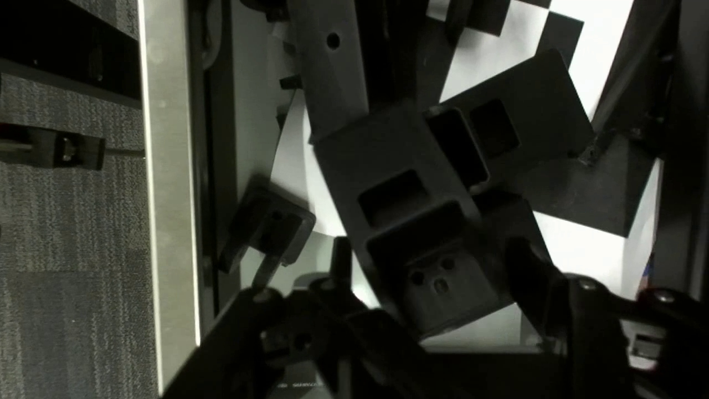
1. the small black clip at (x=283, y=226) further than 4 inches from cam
yes
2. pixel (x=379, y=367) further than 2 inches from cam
yes
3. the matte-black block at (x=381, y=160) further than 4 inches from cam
yes
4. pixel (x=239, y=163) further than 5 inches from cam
yes
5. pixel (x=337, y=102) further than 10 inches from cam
no
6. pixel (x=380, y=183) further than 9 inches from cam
no
